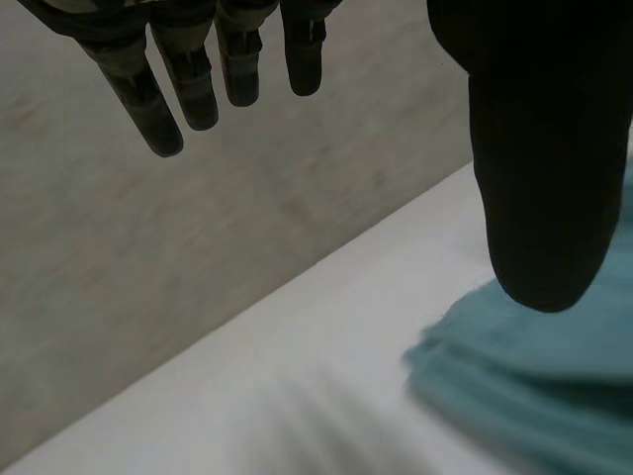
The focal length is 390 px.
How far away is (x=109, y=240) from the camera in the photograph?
569 millimetres

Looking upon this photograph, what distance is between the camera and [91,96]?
55.1cm

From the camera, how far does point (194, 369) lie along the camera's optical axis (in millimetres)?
535

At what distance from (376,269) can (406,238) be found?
87 mm

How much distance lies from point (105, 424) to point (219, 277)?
0.252 metres

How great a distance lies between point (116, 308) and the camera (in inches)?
22.67

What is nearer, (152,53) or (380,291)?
(380,291)

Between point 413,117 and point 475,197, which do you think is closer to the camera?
point 475,197

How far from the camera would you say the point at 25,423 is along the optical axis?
1.762 feet

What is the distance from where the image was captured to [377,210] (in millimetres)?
745

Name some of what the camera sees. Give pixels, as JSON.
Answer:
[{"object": "towel", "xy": [535, 377]}]

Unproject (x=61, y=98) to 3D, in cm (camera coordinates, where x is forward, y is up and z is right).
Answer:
(53.8, 19.9, -35.7)

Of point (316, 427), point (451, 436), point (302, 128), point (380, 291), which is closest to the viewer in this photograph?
point (451, 436)

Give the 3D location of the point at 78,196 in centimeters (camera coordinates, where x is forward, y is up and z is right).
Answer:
(55.1, 6.3, -34.1)

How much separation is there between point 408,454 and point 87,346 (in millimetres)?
497

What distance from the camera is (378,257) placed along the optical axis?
0.593m

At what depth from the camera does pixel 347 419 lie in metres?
0.323

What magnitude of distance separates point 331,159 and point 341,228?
12.5 centimetres
